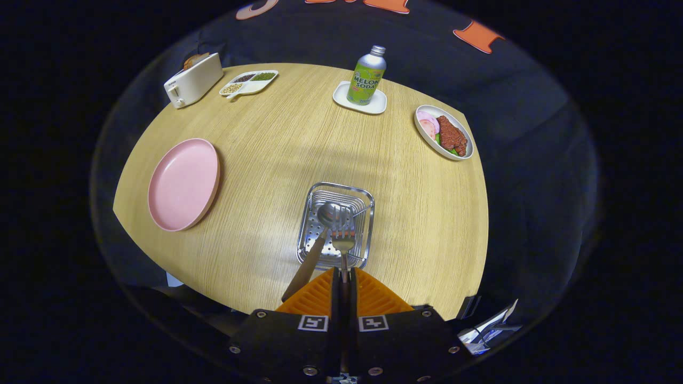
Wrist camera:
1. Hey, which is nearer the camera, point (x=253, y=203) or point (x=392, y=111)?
Point (x=253, y=203).
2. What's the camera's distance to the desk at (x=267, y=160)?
295mm.
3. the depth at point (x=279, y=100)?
349mm.
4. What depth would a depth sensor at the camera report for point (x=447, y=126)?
383mm.
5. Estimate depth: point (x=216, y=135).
289mm.
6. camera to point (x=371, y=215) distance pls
295mm.
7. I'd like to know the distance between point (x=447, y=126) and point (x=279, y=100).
449mm.
